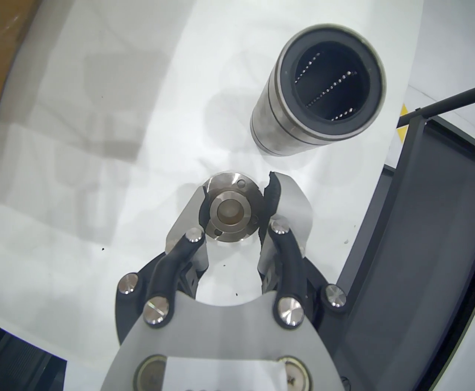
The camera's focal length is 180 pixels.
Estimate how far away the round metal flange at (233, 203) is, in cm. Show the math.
Real size ≈ 5.2 cm
Endpoints: (232, 172), (235, 241)
Apparent size = √((235 - 232)² + (241 - 172)²) = 69 px
Distance = focal length · real size / apparent size = 180 · 5.2 / 69 = 13.6 cm
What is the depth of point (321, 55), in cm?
8.0
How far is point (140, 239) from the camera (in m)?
0.148
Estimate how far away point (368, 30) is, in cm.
13.6
